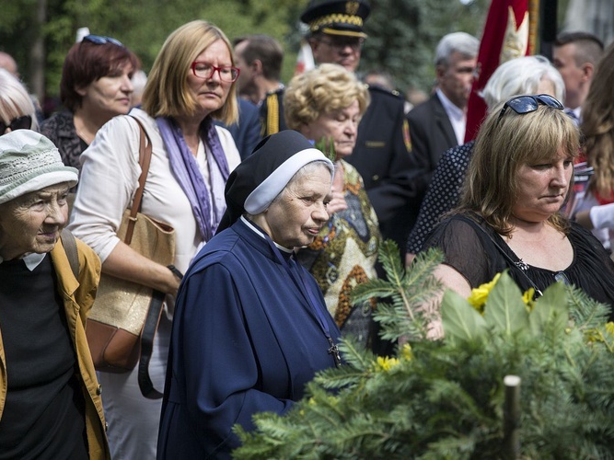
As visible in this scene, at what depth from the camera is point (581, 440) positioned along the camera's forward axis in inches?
68.7

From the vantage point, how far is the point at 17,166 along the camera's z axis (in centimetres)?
328

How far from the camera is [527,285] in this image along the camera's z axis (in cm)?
318

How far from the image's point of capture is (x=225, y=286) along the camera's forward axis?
116 inches

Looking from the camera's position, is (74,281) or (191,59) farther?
(191,59)

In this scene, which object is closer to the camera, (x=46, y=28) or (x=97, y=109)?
(x=97, y=109)

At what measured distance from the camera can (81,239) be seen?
13.4 feet

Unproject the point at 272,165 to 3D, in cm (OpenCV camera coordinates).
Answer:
(-13, -24, 322)

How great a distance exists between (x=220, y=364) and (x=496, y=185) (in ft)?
4.33

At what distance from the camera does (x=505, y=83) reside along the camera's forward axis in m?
4.71

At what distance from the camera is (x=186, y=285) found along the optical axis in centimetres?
303

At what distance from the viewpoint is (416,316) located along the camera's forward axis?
6.48 ft

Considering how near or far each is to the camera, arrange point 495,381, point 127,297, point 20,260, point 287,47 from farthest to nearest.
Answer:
1. point 287,47
2. point 127,297
3. point 20,260
4. point 495,381

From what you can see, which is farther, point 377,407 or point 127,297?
point 127,297

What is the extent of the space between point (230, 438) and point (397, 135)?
12.5 ft

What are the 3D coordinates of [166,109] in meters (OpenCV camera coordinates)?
(-0.70, -0.60, 4.36)

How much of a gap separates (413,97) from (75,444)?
14.5m

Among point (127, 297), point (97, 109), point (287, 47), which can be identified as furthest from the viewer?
point (287, 47)

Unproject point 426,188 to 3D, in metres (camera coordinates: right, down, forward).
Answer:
(0.84, -0.29, 6.09)

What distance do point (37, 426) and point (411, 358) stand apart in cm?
197

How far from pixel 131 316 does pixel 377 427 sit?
2477 mm

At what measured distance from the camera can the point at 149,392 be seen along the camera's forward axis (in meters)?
4.13

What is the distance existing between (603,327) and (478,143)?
1.58 meters
